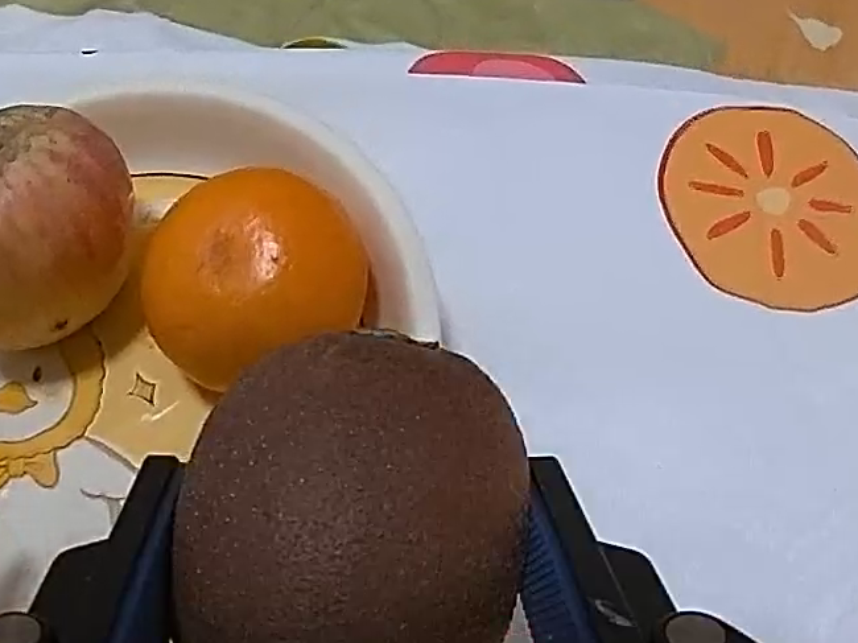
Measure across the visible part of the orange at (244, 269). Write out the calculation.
True size ≈ 5.6 cm
Opposite edges: (144, 317), (349, 221)
Size in pixels = √((349 − 144)² + (317 − 221)²) = 226 px
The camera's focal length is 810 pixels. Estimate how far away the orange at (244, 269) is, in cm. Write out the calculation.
Depth = focal length × true size / size in pixels = 810 × 5.6 / 226 = 20.1 cm
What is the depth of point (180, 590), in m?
0.097
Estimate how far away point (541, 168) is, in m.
0.257
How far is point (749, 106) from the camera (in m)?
0.261
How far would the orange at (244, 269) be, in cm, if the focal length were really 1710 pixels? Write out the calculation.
Depth = focal length × true size / size in pixels = 1710 × 5.6 / 226 = 42.4 cm
